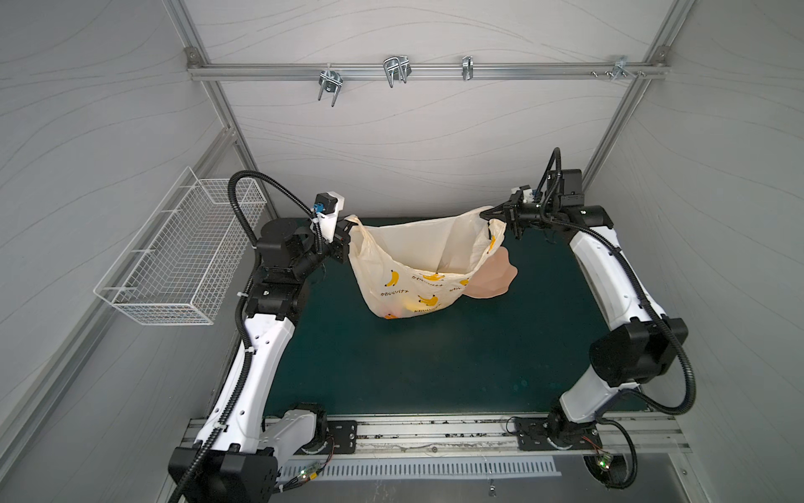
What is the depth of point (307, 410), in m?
0.650
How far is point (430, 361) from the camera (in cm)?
88.4
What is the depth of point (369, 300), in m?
0.809
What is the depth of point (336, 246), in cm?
60.6
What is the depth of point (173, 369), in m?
0.715
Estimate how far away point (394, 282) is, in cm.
80.2
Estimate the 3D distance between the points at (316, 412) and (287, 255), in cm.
37.3
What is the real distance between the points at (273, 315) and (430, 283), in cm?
39.9
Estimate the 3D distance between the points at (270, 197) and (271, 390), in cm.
89.8
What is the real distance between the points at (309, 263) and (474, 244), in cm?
41.4
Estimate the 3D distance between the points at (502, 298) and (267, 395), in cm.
70.1
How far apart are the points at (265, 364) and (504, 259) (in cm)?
82.5
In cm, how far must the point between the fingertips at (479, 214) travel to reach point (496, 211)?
4.1
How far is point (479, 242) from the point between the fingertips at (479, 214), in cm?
7.2
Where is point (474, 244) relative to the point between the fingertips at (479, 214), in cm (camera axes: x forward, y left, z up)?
1.5, 0.9, -7.5
